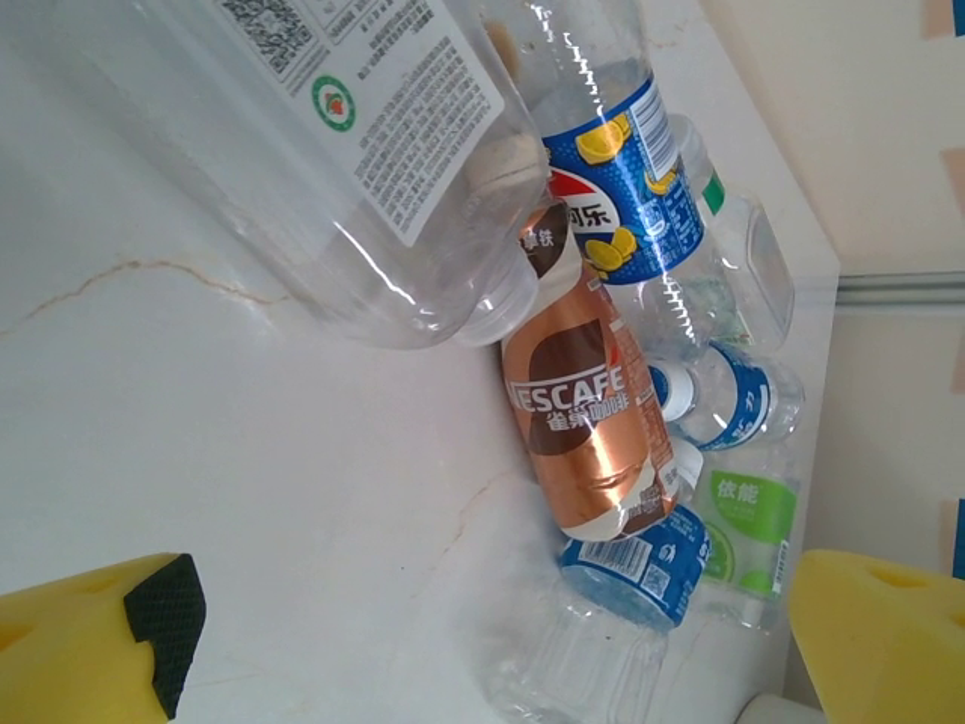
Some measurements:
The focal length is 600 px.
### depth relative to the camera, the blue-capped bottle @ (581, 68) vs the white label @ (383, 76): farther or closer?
farther

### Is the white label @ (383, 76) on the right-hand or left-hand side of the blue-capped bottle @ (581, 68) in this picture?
left

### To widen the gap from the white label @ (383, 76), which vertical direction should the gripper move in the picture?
down

